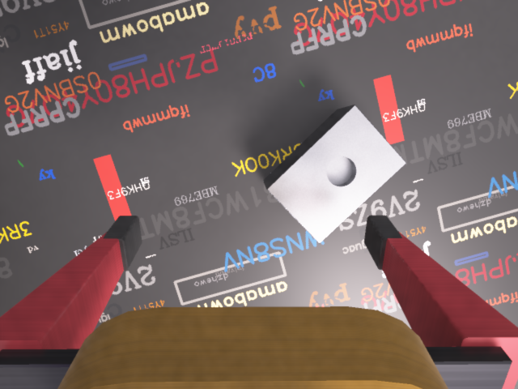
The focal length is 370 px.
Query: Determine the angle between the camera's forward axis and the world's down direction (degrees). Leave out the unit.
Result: 9
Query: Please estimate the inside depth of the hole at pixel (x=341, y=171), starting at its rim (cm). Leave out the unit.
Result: 0.9
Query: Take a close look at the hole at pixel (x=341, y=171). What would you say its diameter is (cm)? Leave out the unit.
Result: 1.9
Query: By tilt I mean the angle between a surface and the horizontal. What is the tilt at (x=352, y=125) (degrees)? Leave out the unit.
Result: 0
